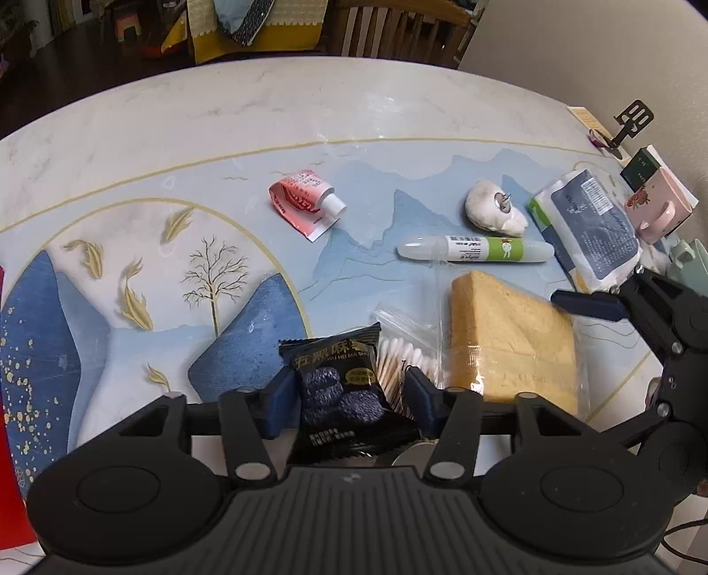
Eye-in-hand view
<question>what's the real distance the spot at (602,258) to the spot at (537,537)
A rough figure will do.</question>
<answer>The estimated distance from the spot at (537,537) to the spot at (602,258) is 287 mm.</answer>
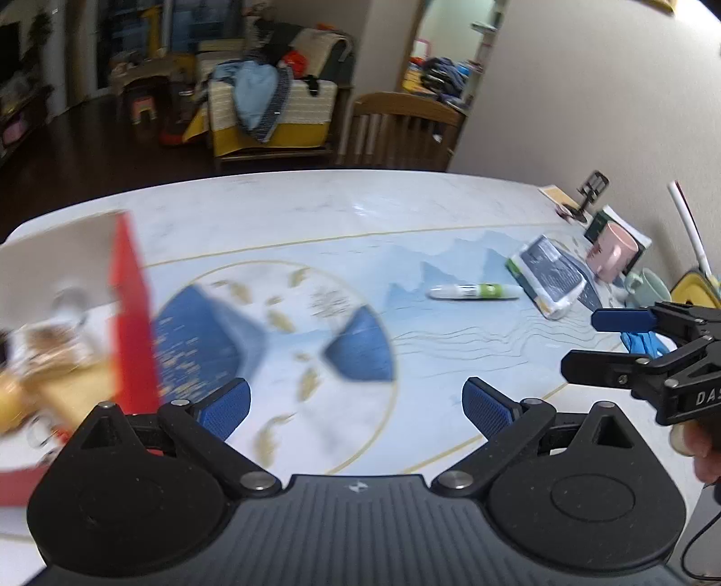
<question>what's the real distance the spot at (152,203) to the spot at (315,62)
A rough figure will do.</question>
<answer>The estimated distance from the spot at (315,62) to the spot at (152,203) is 1723 mm.</answer>
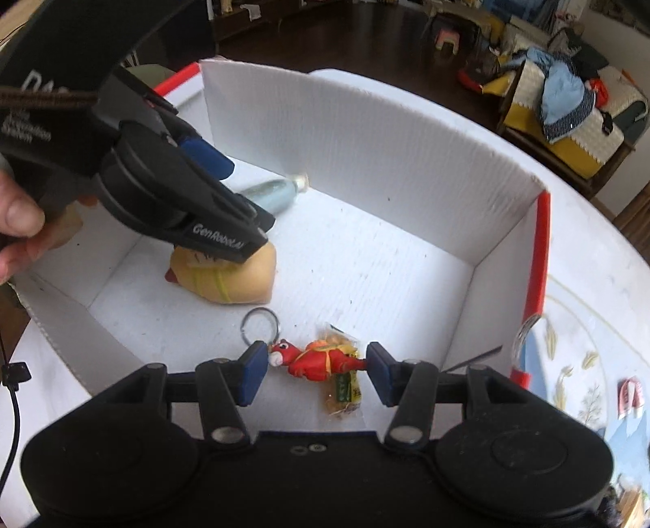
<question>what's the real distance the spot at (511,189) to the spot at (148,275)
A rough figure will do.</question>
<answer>The estimated distance from the spot at (148,275) to the spot at (511,189) is 275 mm.</answer>
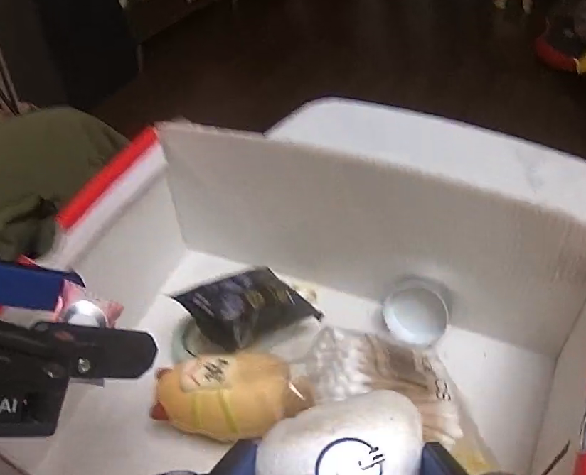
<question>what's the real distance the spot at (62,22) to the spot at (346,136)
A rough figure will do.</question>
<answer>The estimated distance from the spot at (346,136) to the spot at (62,22) is 1811 mm.</answer>
